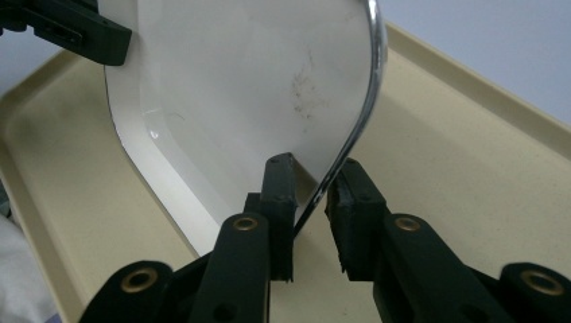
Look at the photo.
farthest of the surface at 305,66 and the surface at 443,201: surface at 443,201
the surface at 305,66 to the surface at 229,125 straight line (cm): 5.5
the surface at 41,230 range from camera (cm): 19.4
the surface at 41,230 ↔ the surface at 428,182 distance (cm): 24.7
